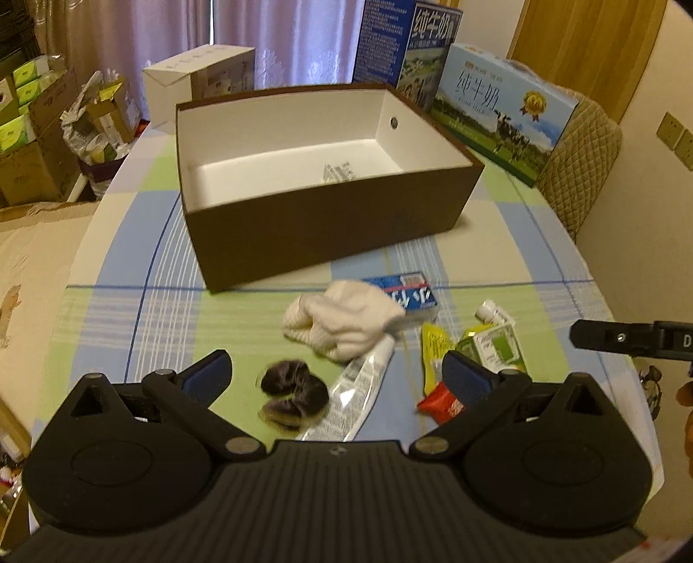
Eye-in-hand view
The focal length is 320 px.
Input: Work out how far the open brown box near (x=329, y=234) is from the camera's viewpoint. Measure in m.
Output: approximately 0.336 metres
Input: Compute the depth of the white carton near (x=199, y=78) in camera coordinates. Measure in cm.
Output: approximately 42.5 centimetres
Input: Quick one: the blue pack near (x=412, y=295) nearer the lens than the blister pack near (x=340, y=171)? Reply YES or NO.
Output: YES
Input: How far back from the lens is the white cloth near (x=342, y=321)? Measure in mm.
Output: approximately 268 millimetres
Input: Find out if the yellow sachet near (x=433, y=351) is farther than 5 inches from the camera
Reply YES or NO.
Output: YES
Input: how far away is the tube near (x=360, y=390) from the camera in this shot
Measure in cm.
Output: approximately 27.6 centimetres
